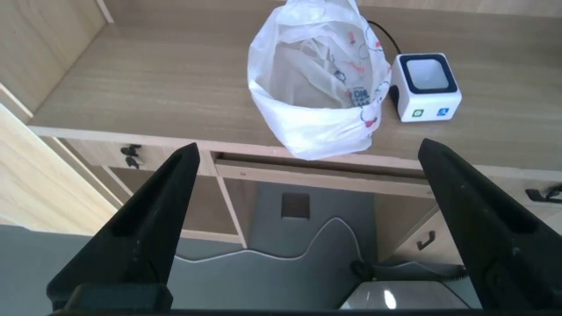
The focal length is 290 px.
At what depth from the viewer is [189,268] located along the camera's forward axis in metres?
1.02

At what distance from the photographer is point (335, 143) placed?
0.41m

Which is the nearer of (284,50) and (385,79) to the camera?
(385,79)

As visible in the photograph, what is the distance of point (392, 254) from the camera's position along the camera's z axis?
0.89m

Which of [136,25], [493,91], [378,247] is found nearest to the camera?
[493,91]

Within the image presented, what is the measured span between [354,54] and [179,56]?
34.5 cm

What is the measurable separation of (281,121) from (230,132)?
126 millimetres

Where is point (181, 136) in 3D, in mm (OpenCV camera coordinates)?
(-156, -47, 474)

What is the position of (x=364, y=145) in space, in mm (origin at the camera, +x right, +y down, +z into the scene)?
(134, -32, 451)

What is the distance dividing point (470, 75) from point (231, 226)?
2.513 feet

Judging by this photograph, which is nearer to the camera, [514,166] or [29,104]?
[514,166]

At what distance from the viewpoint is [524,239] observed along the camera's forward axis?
0.08 meters

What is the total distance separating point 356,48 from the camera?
1.779ft

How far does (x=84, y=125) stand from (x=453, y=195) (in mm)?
548

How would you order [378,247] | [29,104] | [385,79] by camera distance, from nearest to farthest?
[385,79] → [29,104] → [378,247]

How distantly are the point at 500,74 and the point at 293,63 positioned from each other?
1.339 feet

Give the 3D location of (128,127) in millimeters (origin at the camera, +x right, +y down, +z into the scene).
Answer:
(-247, -63, 484)

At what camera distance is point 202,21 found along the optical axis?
0.67 metres

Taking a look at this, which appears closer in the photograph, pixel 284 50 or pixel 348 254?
pixel 284 50

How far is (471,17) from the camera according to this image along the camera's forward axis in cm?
67.5

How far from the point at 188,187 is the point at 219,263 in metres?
0.97

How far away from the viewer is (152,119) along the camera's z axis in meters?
0.49

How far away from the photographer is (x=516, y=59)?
0.59 meters
